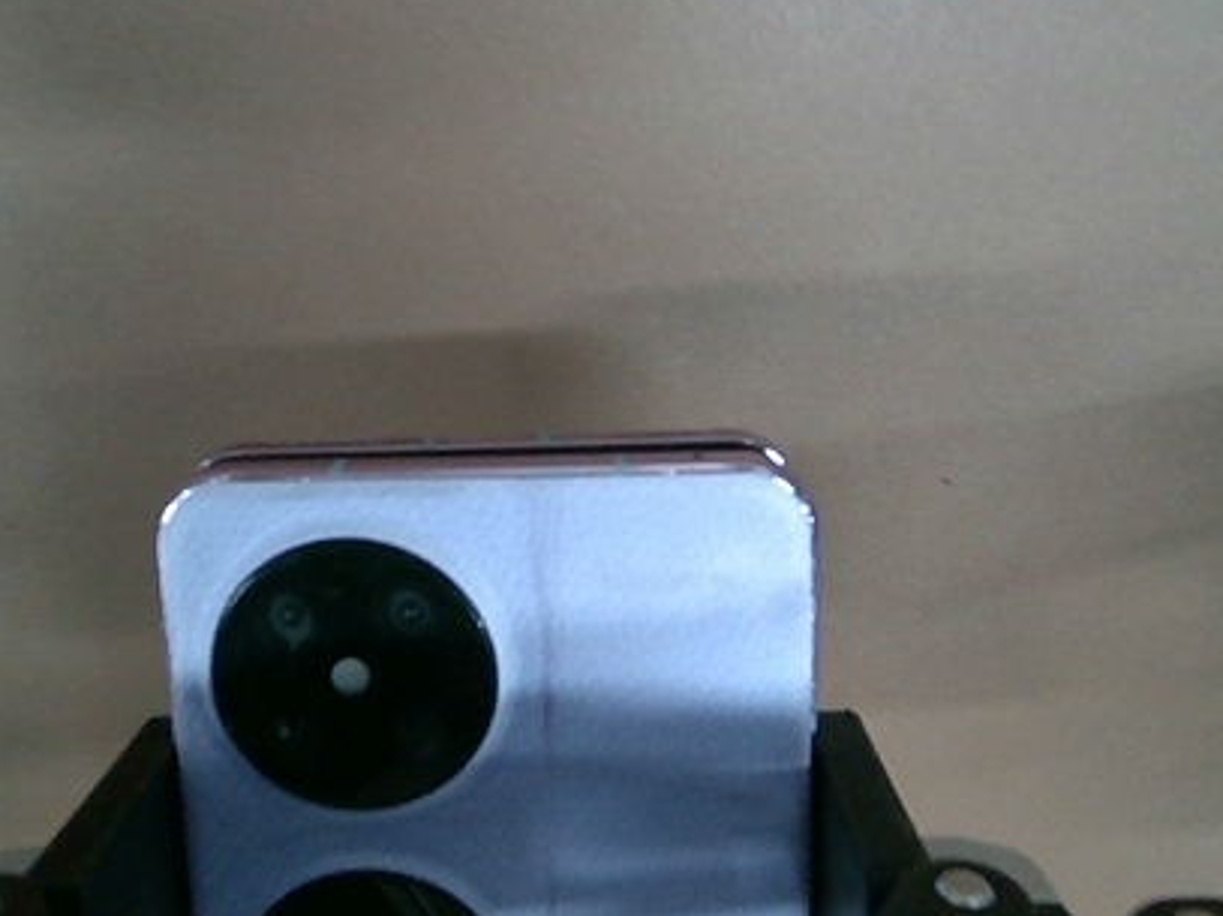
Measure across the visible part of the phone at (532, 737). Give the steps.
Actual size ~ 7.2 cm
Edge pixels: (175, 737), (809, 737)
Size in pixels = 809 - 175 = 634 px
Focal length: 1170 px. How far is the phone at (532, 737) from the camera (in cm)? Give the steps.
Depth = focal length * actual size / size in pixels = 1170 * 7.2 / 634 = 13.3 cm
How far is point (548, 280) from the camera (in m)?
0.193
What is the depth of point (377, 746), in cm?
13.0
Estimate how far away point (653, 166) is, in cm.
18.7
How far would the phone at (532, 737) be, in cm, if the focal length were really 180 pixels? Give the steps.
Depth = focal length * actual size / size in pixels = 180 * 7.2 / 634 = 2.0 cm
